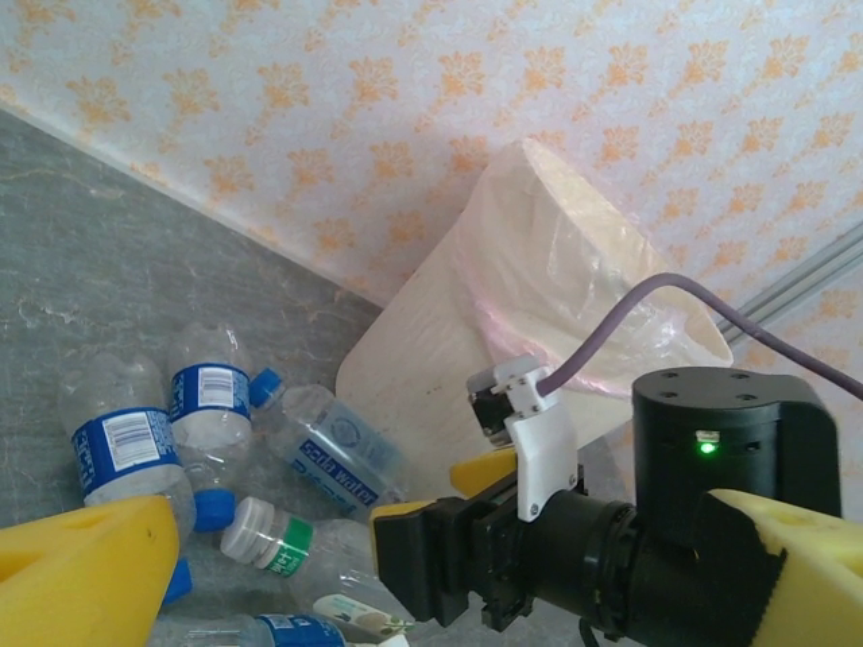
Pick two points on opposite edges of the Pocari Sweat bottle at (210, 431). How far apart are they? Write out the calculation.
Actual span ~ 15.2 cm
Edges: (208, 326), (212, 530)
Span in pixels = sqrt((212 - 208)**2 + (530 - 326)**2) = 204 px
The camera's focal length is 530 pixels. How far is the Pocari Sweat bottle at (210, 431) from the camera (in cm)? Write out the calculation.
Depth = focal length * actual span / span in pixels = 530 * 15.2 / 204 = 39.5 cm
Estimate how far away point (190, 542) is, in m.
0.357
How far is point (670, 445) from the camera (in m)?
0.204
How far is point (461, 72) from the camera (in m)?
0.572
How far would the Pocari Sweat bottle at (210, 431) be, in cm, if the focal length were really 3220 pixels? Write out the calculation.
Depth = focal length * actual span / span in pixels = 3220 * 15.2 / 204 = 239.9 cm
